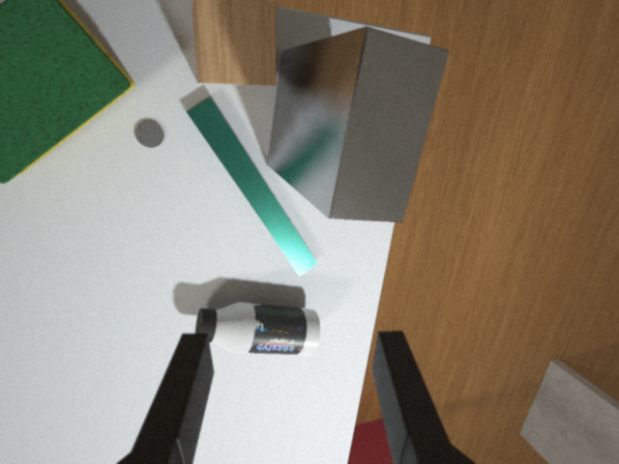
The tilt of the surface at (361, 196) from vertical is 90°.
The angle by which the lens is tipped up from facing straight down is 30°.
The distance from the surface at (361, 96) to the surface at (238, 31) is 10.8 centimetres.
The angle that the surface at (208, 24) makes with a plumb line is 90°.
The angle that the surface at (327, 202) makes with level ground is 89°.
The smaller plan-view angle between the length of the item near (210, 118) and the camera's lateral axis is 61°.
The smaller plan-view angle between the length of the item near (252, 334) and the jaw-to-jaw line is 18°.
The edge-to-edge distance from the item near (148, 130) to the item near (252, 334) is 14.5 centimetres.
